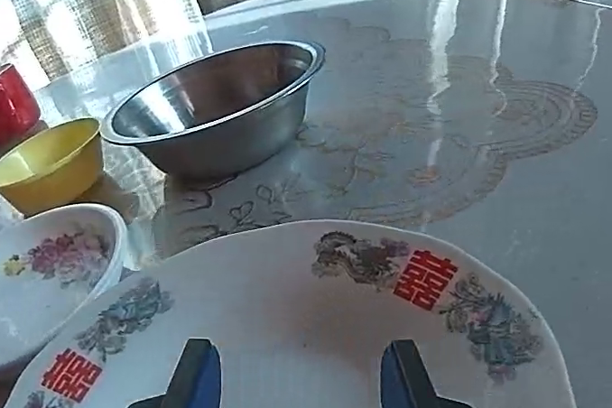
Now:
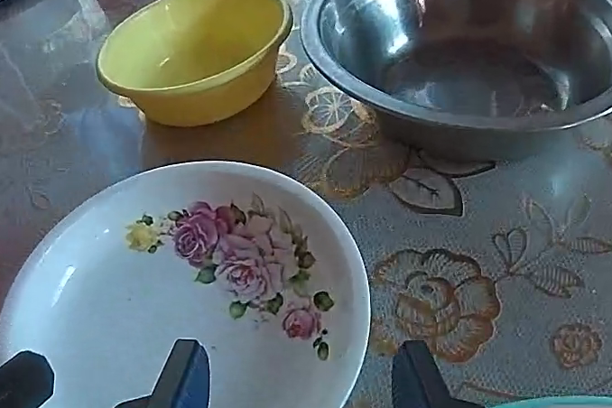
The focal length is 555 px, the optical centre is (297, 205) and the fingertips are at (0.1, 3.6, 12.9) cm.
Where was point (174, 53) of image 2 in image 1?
[33, 169]
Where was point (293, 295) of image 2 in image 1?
[97, 269]
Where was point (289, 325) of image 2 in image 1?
[93, 282]
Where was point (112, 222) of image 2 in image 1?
out of view
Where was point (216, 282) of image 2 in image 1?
[54, 277]
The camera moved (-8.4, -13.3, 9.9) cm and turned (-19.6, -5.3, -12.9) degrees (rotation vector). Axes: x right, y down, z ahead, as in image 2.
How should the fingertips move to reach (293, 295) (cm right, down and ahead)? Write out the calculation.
Same point in image 1: (97, 269)
Lens distortion: small
Without the rotation = (97, 269) rotated by (19.6, 5.3, 12.9) degrees = (160, 38)
Parallax in y = 38 - 295 = -257 px
Pixels from centre = 38 - 205 = -167 px
Depth = (focal length · move down - pixels from centre · move ahead) / parallax = (555 · (-13.3) - (-167) · 9.9) / (-257) = (-7381.5 - (-1653.3)) / (-257) = -5728.2 / (-257) = 22.3 cm
Right of the camera = (x - centre x) · depth / focal length = (293 - 297) · 22.3 / 555 = -0.2 cm
Down from the camera = (y - centre y) · depth / focal length = (295 - 205) · 22.3 / 555 = 3.6 cm
Offset = (right, down, depth) - fingertips = (-0.2, 3.6, 22.3) - (0.1, 3.6, 12.9) = (-0.3, 0.0, 9.4) cm
Would the fingertips close on that exact spot? no
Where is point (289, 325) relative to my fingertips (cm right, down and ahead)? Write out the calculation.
Same point in image 1: (93, 282)
Lens distortion: small
Without the rotation = (93, 282) rotated by (19.6, 5.3, 12.9) degrees = (155, 50)
Parallax in y = 50 - 325 = -275 px
Pixels from centre = 50 - 205 = -155 px
Depth = (focal length · move down - pixels from centre · move ahead) / parallax = (555 · (-13.3) - (-155) · 9.9) / (-275) = (-7381.5 - (-1534.5)) / (-275) = -5847 / (-275) = 21.3 cm
Right of the camera = (x - centre x) · depth / focal length = (289 - 297) · 21.3 / 555 = -0.3 cm
Down from the camera = (y - centre y) · depth / focal length = (325 - 205) · 21.3 / 555 = 4.6 cm
Offset = (right, down, depth) - fingertips = (-0.3, 4.6, 21.3) - (0.1, 3.6, 12.9) = (-0.4, 1.0, 8.4) cm
Would the fingertips close on that exact spot? no
